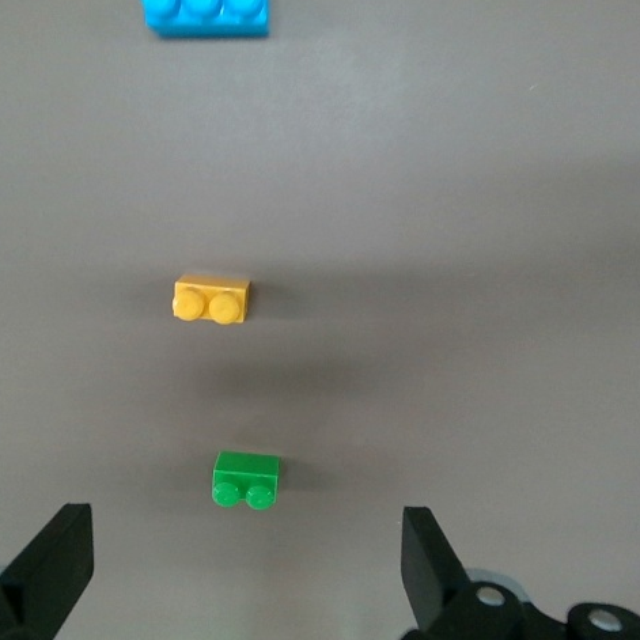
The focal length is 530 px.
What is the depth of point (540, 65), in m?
0.437
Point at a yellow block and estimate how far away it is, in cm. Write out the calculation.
Pixel: (201, 296)
Endpoints: (175, 295), (246, 303)
Apparent span = sqrt((246 - 175)^2 + (303 - 295)^2) = 71 px
Real span ≈ 6.1 cm
Distance from the camera = focal length * real span / apparent span = 530 * 6.1 / 71 = 45.5 cm
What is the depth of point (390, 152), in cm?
45.9
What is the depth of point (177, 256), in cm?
48.9
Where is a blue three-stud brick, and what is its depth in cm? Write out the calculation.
Pixel: (177, 11)
Endpoints: (146, 12), (268, 12)
Apparent span = 268 - 146 = 122 px
Real span ≈ 9.3 cm
Distance from the camera = focal length * real span / apparent span = 530 * 9.3 / 122 = 40.4 cm
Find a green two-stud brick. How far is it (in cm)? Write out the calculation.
Pixel: (243, 476)
Endpoints: (214, 477), (277, 484)
Apparent span = sqrt((277 - 214)^2 + (484 - 477)^2) = 63 px
Real span ≈ 6.2 cm
Distance from the camera = focal length * real span / apparent span = 530 * 6.2 / 63 = 52.2 cm
